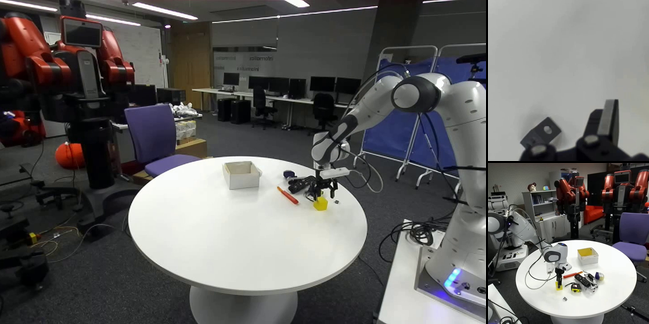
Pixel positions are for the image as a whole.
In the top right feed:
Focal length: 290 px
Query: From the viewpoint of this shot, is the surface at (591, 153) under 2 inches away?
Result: No.
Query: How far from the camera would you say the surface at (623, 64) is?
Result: Approx. 8.0 inches.
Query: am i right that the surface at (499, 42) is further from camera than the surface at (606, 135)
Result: Yes.
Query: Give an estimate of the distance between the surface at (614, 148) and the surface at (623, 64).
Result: Approx. 4.1 inches.
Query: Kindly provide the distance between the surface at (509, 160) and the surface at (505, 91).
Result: Approx. 2.2 inches.
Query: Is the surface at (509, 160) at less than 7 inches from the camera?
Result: No.
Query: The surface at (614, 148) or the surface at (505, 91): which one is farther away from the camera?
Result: The surface at (505, 91).
